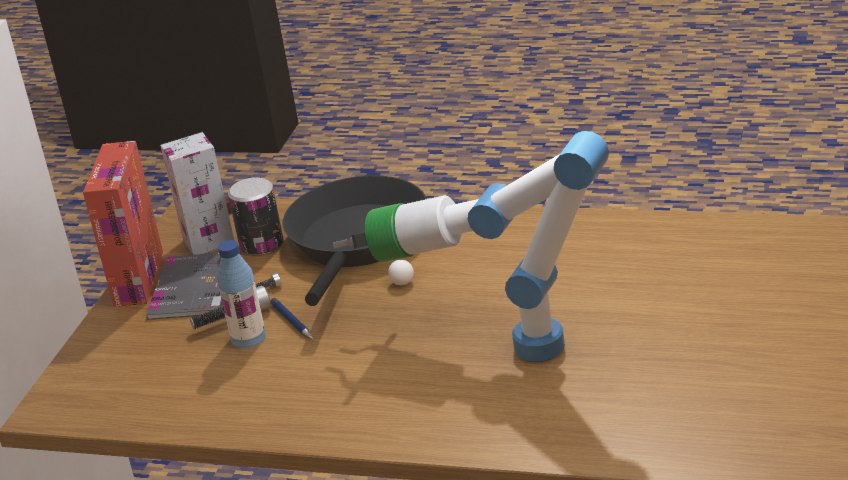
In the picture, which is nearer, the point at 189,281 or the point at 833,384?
the point at 833,384

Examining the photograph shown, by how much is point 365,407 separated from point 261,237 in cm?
48.0

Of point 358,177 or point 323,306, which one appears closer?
point 323,306

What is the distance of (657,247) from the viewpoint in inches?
107.23

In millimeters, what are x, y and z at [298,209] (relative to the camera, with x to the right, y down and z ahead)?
(-209, -51, 2907)

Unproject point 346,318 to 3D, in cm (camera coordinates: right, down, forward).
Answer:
(-11.9, 12.0, 266.9)

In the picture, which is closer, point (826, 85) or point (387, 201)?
point (387, 201)

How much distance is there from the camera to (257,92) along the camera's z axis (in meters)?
4.861

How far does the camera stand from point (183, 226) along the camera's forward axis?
2.885 m

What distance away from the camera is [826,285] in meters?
2.574

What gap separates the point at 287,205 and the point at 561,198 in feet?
2.528

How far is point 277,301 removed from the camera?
2714mm

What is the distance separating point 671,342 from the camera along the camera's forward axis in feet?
8.214

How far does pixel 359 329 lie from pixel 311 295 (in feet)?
0.309

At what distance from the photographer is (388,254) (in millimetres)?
2528

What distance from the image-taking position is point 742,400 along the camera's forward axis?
7.768 ft

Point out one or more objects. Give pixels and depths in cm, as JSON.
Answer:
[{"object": "marker", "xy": [290, 317], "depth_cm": 267.1}, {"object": "can", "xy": [255, 216], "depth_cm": 282.0}]

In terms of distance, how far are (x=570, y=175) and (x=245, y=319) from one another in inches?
23.14
